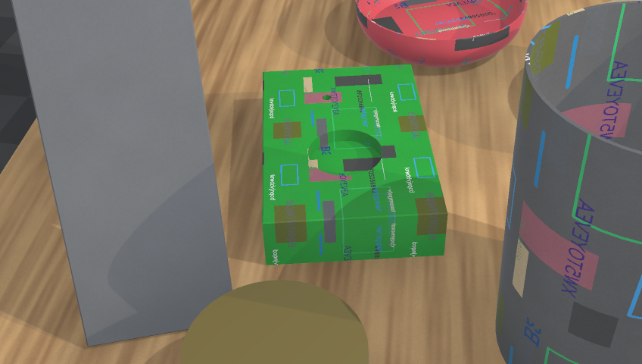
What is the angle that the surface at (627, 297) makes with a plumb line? 2 deg
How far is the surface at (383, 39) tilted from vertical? 9 deg
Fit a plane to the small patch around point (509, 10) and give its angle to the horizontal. 57 deg
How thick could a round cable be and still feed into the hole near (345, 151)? 0.03 m
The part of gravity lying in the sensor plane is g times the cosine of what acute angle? 40 deg
